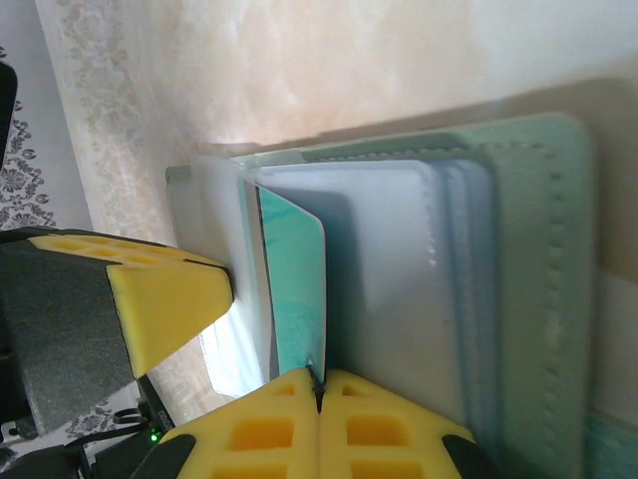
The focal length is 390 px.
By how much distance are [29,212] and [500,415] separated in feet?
2.01

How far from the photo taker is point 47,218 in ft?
1.73

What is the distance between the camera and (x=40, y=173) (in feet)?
1.66

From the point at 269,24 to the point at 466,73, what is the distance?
0.06 metres

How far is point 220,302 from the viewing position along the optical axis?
0.454 ft

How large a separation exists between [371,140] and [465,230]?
1.11 inches

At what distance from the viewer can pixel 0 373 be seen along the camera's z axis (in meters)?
0.12

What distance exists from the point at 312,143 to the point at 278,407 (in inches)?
2.28

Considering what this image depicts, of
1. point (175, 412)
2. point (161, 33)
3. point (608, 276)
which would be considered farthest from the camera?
point (175, 412)

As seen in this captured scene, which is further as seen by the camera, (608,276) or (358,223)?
(358,223)

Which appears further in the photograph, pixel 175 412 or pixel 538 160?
pixel 175 412

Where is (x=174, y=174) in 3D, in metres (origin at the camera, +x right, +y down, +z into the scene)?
(-0.065, -0.031, 0.176)

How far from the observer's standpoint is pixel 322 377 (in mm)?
90

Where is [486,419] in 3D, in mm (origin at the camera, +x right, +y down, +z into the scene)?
(28, 29, 65)

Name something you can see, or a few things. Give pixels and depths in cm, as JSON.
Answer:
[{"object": "teal credit card", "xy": [294, 269], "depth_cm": 9.8}]

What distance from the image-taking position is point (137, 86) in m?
0.19

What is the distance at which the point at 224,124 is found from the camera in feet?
0.41

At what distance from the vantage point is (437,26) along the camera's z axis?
2.37 inches
